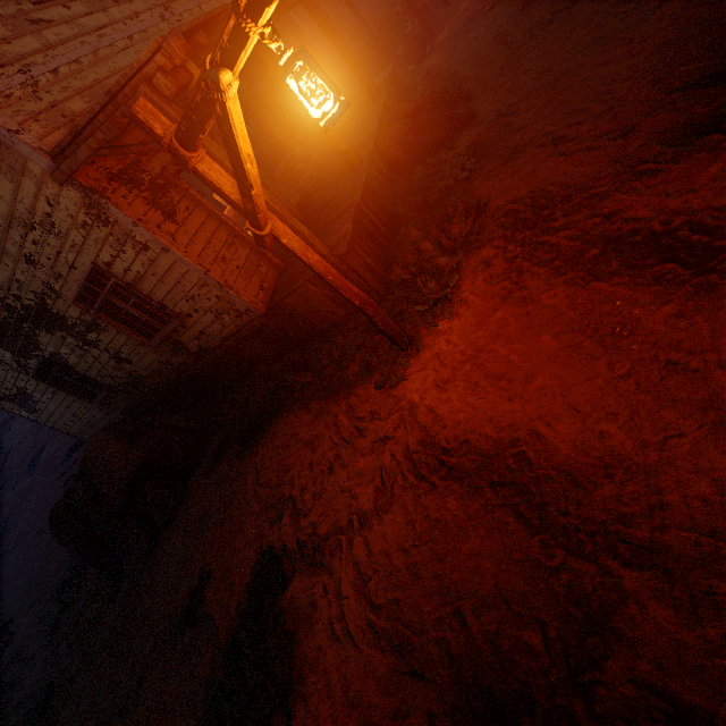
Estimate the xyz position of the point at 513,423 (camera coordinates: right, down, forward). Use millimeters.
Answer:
(1238, 500, 2990)

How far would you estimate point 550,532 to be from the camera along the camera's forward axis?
7.79 ft

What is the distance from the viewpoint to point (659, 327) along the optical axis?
8.48ft

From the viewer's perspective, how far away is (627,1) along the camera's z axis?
208 inches

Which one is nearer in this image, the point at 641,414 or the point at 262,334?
the point at 641,414

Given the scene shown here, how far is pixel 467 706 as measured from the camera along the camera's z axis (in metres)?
2.18

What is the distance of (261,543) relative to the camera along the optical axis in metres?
4.50

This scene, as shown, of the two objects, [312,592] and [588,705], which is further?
[312,592]

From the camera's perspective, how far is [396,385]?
168 inches

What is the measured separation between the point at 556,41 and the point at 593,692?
8685 mm

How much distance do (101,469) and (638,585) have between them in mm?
8164

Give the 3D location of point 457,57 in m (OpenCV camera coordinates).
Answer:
(2.62, -8.47, 10.05)

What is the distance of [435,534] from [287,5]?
8.59 m

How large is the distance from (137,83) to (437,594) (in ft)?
18.0

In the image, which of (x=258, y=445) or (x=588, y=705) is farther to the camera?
(x=258, y=445)

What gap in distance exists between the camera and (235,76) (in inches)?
89.4

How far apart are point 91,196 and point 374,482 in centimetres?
515

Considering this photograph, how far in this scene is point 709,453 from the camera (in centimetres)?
204

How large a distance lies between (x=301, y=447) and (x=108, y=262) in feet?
13.8

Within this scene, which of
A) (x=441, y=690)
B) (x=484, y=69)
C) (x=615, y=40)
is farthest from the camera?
(x=484, y=69)

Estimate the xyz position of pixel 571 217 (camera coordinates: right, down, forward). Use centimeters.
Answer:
(216, -151, 376)

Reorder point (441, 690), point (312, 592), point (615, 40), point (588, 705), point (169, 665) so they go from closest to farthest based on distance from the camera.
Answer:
point (588, 705) → point (441, 690) → point (312, 592) → point (169, 665) → point (615, 40)

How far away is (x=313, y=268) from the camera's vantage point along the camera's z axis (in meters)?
3.69
